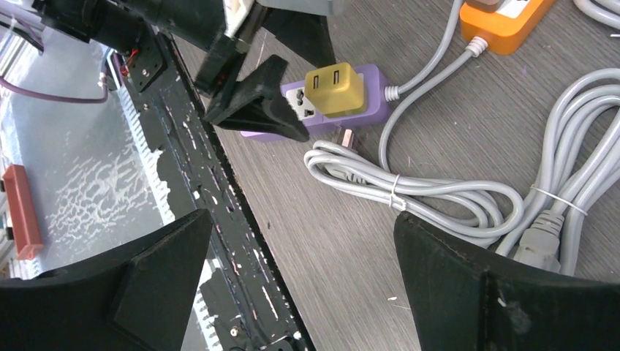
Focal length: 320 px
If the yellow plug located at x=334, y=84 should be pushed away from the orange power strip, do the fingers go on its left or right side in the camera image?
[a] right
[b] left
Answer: a
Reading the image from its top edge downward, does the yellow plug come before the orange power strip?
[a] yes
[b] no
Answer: b
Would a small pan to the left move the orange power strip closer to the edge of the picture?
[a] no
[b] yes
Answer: b
